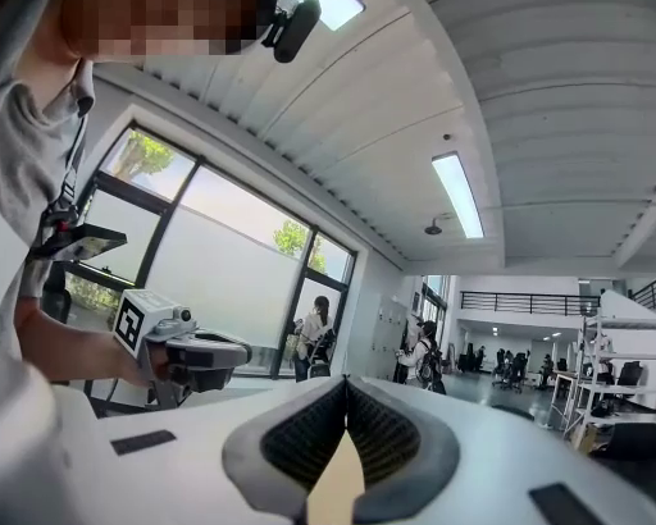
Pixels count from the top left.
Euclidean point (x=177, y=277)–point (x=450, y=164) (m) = 2.52
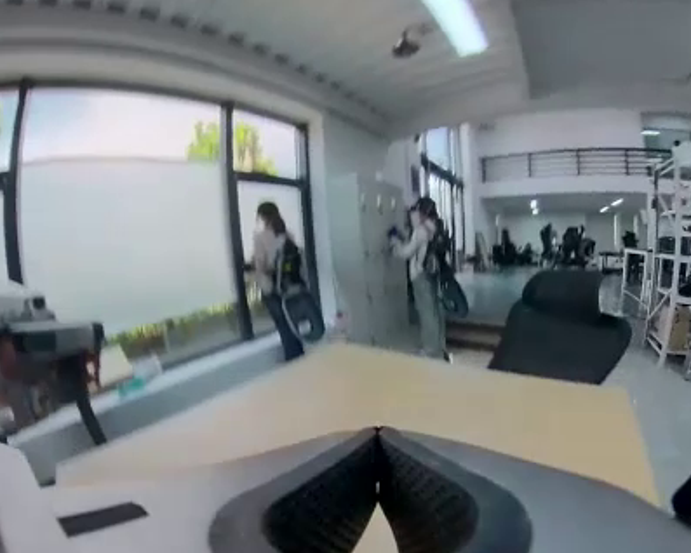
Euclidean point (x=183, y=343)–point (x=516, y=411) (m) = 2.31
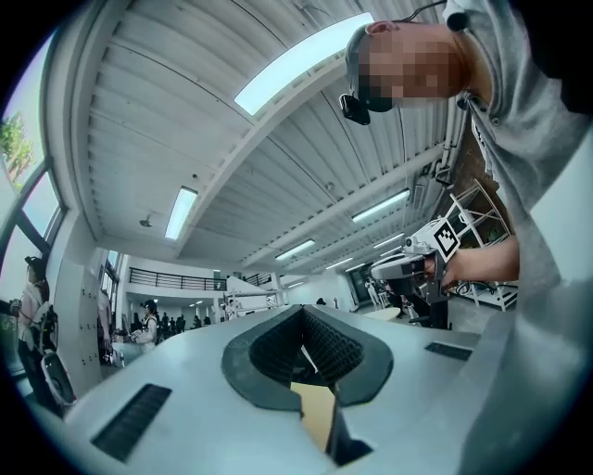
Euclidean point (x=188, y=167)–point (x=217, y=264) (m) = 2.82
